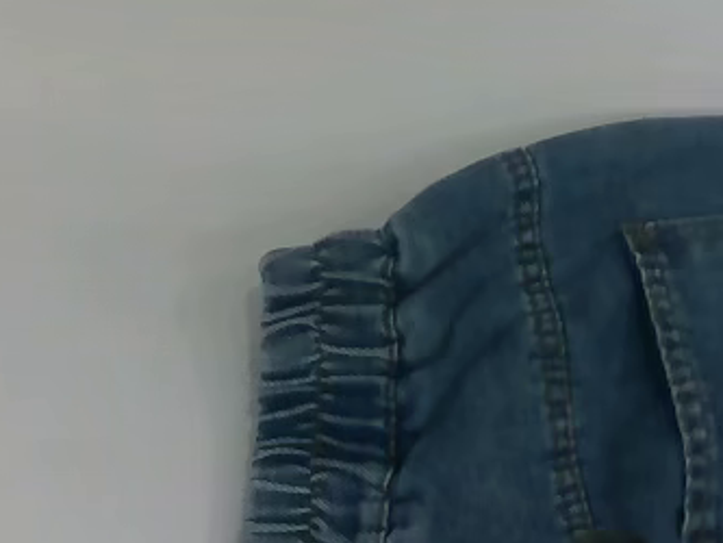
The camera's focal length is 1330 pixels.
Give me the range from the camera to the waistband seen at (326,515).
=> 38.2 centimetres
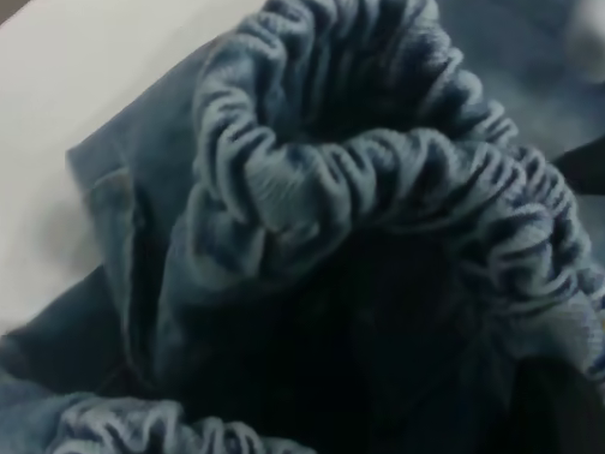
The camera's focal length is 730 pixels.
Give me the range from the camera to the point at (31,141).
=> 32.5 centimetres
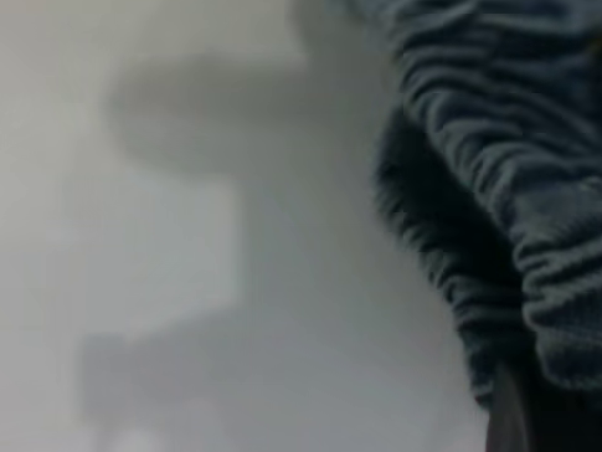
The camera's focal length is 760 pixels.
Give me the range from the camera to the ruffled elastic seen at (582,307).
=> 10.9 centimetres
